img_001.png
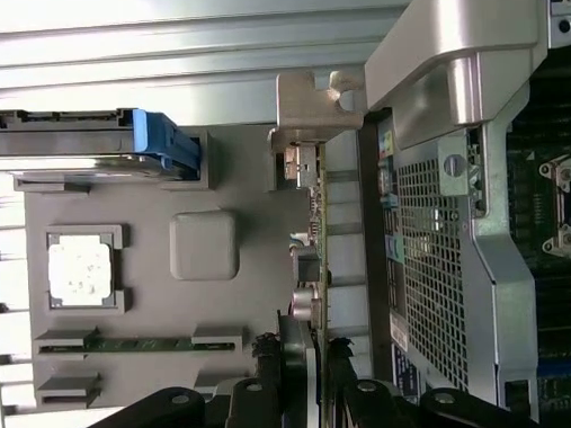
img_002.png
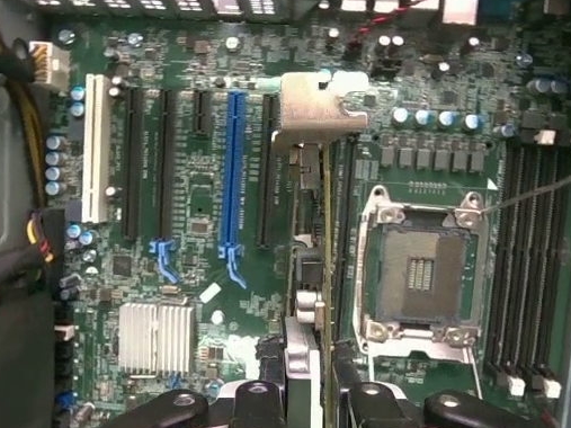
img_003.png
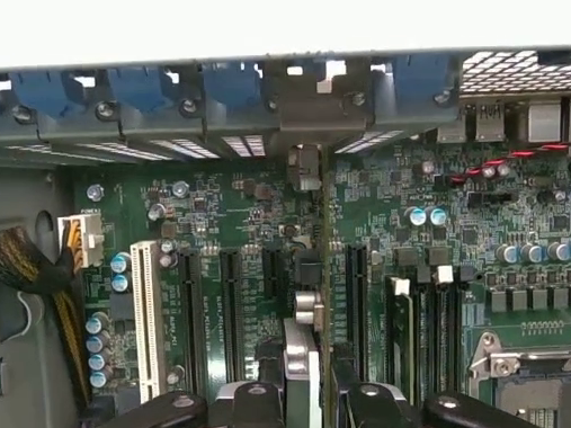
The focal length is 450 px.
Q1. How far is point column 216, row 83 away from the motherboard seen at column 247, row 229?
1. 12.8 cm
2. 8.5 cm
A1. 1

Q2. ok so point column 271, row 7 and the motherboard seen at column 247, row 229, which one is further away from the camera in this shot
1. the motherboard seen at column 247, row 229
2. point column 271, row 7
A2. 1

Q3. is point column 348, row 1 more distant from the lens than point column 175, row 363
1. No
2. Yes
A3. 1

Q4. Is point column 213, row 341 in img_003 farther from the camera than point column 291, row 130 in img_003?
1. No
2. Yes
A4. 2

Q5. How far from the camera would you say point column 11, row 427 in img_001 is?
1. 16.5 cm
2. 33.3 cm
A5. 2

